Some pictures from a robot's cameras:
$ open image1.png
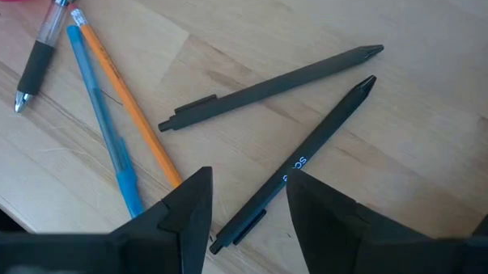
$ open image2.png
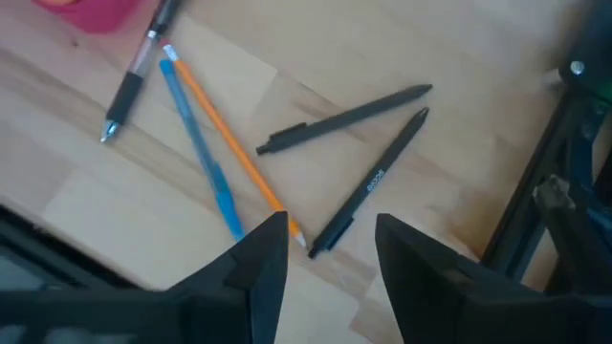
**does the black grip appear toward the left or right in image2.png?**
left

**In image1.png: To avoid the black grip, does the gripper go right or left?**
right

